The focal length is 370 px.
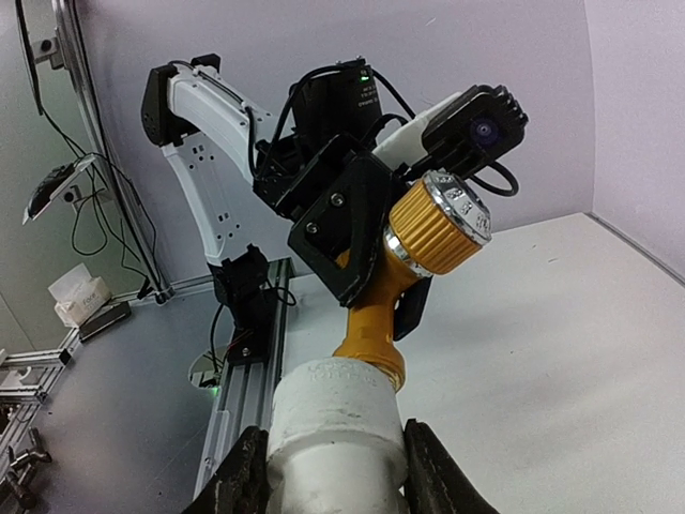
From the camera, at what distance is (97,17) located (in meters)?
0.521

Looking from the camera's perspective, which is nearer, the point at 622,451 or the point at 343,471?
the point at 343,471

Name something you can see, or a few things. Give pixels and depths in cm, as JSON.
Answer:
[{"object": "faucet", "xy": [375, 311], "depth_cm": 14.5}, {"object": "white pipe fitting", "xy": [337, 412], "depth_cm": 8.1}]

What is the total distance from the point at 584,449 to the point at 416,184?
37.2cm

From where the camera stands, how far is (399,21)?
0.580 m

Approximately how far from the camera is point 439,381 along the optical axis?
45.5 centimetres

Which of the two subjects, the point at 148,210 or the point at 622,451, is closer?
the point at 622,451

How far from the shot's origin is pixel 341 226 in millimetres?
194

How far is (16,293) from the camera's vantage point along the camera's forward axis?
1.218 metres

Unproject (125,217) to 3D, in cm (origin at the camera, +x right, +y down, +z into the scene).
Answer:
(-45.0, -8.6, 70.6)

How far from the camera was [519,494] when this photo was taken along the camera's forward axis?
0.288 m

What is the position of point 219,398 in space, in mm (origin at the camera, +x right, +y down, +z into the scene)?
(-167, 206, 494)

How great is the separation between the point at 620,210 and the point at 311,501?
90.3 cm

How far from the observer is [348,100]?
25.0 cm

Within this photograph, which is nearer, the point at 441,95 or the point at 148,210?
the point at 441,95

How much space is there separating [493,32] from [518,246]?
17.24 inches

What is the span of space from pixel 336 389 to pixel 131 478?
1.595 ft

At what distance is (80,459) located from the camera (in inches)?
16.33
